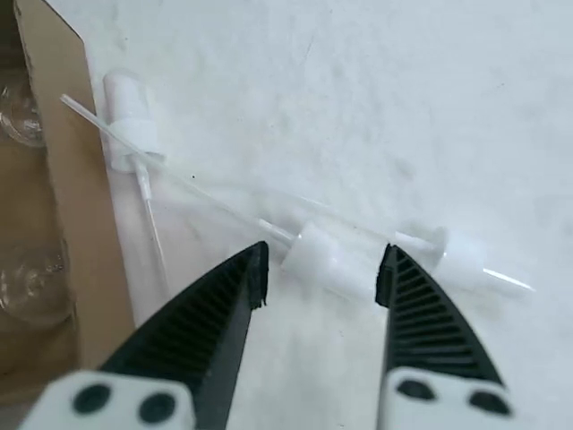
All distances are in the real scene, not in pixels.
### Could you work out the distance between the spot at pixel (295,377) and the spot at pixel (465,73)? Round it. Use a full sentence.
The distance from the spot at pixel (295,377) to the spot at pixel (465,73) is 16 centimetres.

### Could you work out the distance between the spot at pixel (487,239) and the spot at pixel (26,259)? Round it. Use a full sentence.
The distance from the spot at pixel (487,239) to the spot at pixel (26,259) is 21 centimetres.

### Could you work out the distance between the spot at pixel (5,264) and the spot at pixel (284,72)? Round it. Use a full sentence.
The distance from the spot at pixel (5,264) to the spot at pixel (284,72) is 16 centimetres.

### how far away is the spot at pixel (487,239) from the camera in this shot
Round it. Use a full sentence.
Along the camera's viewing axis, the spot at pixel (487,239) is 19 centimetres out.

